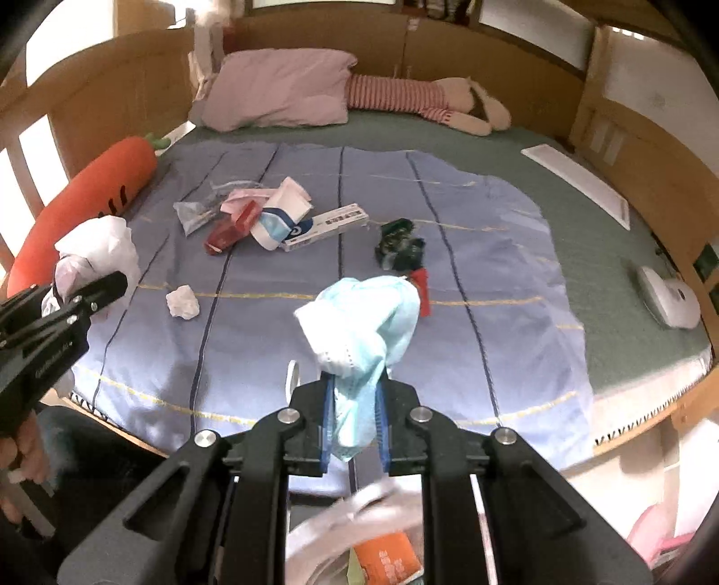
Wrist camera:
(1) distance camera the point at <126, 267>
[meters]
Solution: 0.139m
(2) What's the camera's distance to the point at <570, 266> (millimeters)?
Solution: 415mm
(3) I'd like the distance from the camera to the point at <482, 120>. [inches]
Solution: 32.3in
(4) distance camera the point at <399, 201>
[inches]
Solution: 18.8in
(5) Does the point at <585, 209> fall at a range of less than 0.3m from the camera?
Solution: nope
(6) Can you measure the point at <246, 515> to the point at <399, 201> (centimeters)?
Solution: 49.6cm
